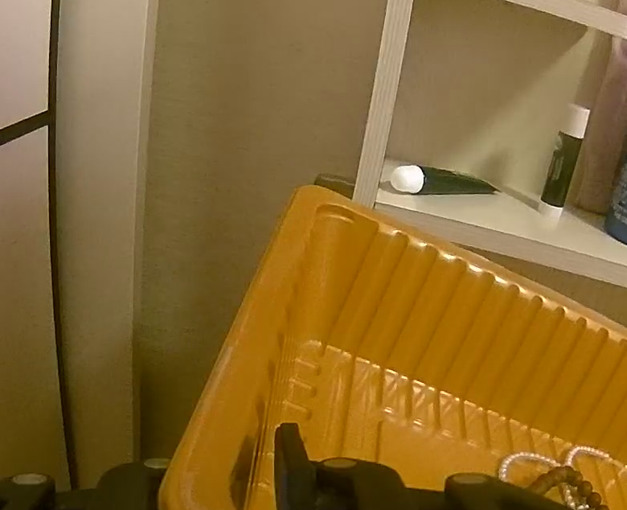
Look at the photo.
How far does the orange ribbed tray at (431, 264) sit from the surface at (410, 333)? Reply in plain English. Close to 3.6cm.
Point to a cream shelf. (549, 244)
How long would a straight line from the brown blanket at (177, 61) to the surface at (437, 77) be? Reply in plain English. I can't tell, because I don't see any brown blanket.
What's the z-distance of the surface at (408, 450) from the camera? Reply in plain English. 24.6cm.
